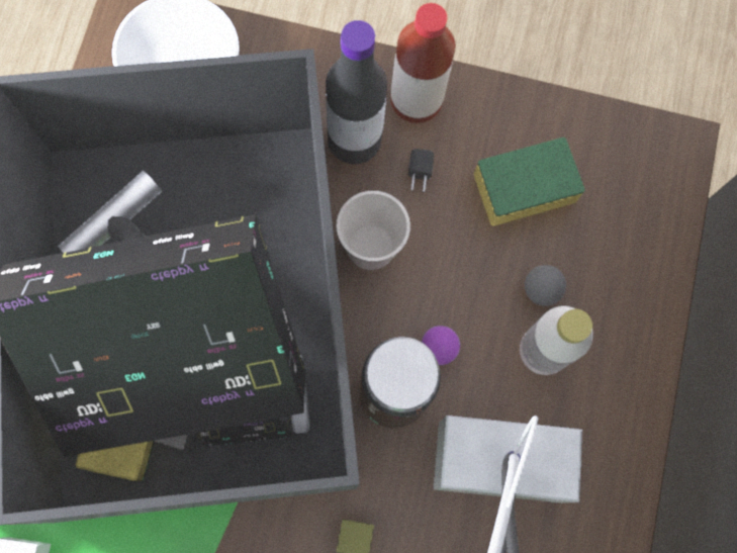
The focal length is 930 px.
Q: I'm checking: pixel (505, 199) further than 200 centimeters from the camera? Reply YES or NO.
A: NO
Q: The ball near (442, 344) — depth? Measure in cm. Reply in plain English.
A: It's 93.6 centimeters away.
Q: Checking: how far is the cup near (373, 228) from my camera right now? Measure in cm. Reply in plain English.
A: Looks like 100.1 centimeters.
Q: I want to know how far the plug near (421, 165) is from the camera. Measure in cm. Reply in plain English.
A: Close to 99.8 centimeters.
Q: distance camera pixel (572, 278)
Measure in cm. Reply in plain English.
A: Roughly 99.8 centimeters from the viewpoint.
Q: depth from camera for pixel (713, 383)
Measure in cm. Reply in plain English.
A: It's 108.8 centimeters away.
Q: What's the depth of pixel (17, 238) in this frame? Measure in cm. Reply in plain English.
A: The depth is 86.6 centimeters.
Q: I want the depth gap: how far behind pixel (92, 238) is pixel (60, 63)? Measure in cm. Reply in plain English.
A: by 85.9 centimeters
